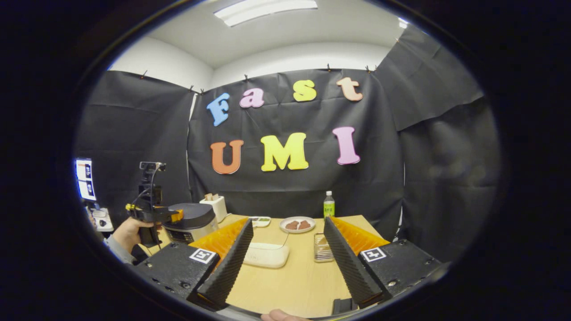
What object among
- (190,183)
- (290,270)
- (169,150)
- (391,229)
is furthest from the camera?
(190,183)

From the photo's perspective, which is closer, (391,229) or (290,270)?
(290,270)

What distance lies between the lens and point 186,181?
108.7 cm

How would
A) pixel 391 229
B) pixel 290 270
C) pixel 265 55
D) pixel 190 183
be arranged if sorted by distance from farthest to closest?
pixel 265 55, pixel 190 183, pixel 391 229, pixel 290 270

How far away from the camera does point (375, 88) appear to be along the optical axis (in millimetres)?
955

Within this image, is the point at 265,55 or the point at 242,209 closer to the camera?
the point at 242,209

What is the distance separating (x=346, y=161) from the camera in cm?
101.0

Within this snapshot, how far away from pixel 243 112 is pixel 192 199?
1027mm

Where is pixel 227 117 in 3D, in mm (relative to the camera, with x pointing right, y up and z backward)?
(-528, 479, -1176)

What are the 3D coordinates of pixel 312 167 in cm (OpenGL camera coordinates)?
(20.1, -3.5, -106.1)

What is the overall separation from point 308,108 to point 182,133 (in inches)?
46.76

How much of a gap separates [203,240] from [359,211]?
3.747ft

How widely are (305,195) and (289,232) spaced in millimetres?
420

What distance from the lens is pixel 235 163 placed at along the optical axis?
1.122m

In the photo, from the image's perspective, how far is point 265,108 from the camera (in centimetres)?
114.6

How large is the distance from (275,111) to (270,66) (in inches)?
45.84

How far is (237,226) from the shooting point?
126 mm

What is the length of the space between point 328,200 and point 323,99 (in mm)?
927

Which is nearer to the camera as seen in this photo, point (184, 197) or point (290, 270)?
point (290, 270)

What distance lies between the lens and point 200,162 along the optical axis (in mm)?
1123

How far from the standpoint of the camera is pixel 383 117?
936mm

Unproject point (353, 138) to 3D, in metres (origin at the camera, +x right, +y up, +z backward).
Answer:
(0.518, 0.212, -1.002)

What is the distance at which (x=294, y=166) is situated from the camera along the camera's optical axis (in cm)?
107.7
